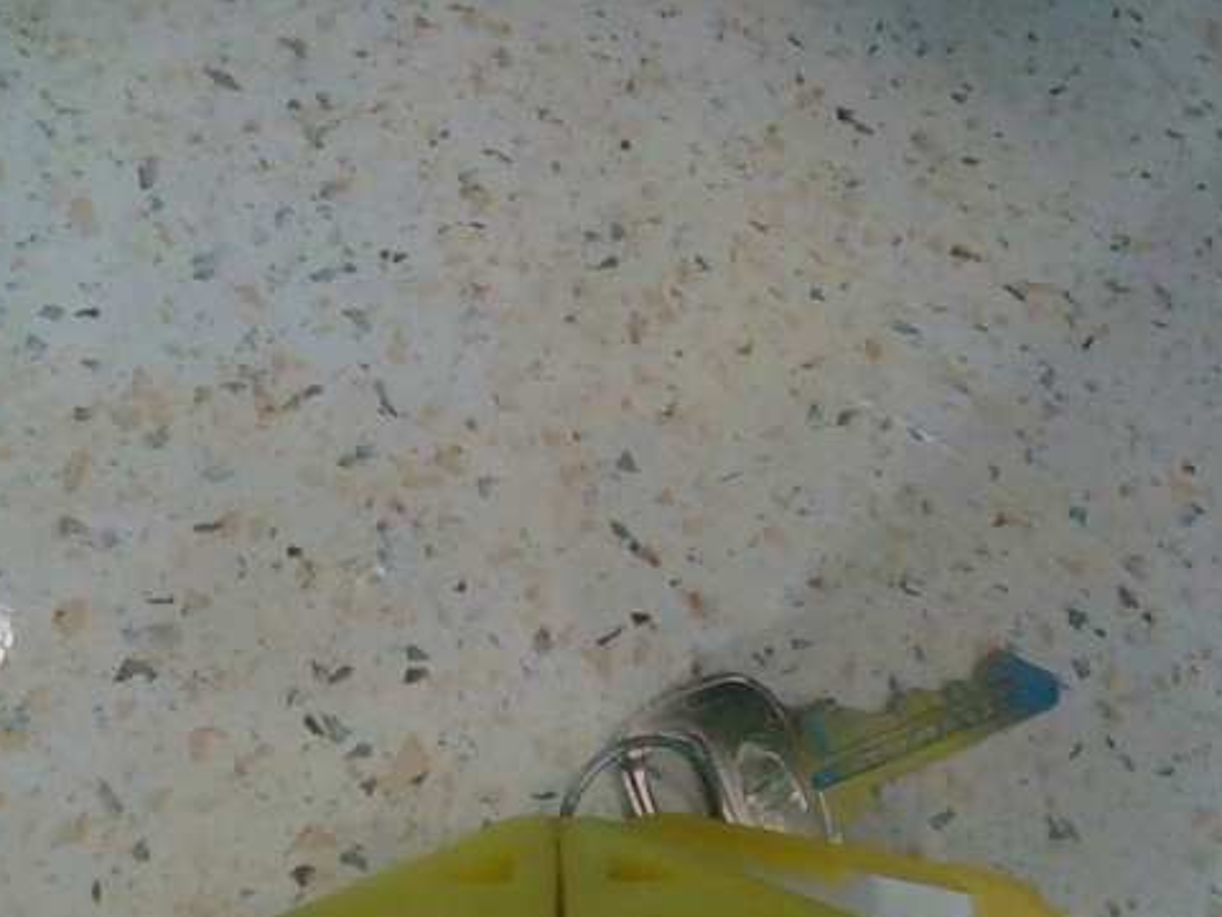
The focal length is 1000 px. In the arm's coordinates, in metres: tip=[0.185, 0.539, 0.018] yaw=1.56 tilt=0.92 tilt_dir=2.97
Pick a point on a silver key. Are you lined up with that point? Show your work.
Silver key: at (757, 762)
Going straight down, the gripper lands at: (548, 871)
Error right in the image ≈ 0.022 m
Error up in the image ≈ 0.010 m
Image right, in the arm's axes = (cos(yaw), sin(yaw)) = (cos(1.56), sin(1.56)) = (0.011, 1.000)
Image up, in the arm's axes = (-sin(yaw), cos(yaw)) = (-1.000, 0.011)
Move = error right × image right + error up × image up = 0.022 × (0.011, 1.000) + 0.010 × (-1.000, 0.011) = (-0.010, 0.022) m
New position = tip + move = (0.185, 0.539) + (-0.010, 0.022) = (0.175, 0.561) m
Distance to move = √((-0.010)² + 0.022²) = 0.024 m
Lined up (within 0.02 m)? 0.024 ≥ 0.02, so no
